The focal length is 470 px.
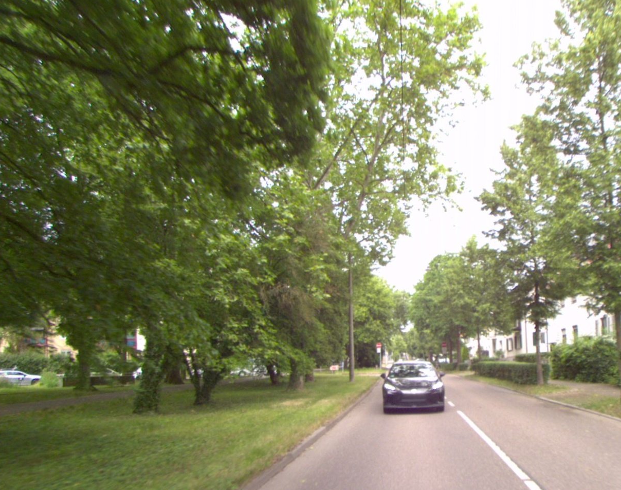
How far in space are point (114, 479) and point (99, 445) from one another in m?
3.46

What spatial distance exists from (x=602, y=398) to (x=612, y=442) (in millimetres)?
7593

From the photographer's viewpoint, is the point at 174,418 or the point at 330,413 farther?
the point at 174,418

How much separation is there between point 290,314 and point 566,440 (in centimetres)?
1112

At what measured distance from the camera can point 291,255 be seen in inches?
598

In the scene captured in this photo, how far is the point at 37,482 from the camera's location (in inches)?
277

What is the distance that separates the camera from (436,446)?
7938mm

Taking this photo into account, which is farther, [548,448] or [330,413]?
[330,413]

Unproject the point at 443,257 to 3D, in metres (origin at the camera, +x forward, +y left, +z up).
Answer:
(46.62, -13.54, -0.94)

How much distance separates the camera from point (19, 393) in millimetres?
24997

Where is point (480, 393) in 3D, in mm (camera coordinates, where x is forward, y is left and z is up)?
(18335, -7241, -6151)

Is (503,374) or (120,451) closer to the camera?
(120,451)

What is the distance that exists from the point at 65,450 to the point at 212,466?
442 cm

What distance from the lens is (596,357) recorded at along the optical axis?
60.8ft

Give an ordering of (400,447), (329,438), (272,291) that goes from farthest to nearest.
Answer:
(272,291)
(329,438)
(400,447)

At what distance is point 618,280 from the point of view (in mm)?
9646

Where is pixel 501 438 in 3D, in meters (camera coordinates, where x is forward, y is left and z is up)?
(8.21, -3.76, -3.72)

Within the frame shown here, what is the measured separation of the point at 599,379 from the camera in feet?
60.1

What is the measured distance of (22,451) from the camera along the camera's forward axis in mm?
9879

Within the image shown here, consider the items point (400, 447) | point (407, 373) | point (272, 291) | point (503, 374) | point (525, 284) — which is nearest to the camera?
point (400, 447)

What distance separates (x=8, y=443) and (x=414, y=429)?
28.8 feet

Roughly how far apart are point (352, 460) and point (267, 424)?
4777 millimetres

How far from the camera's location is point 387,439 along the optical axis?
9.05 metres
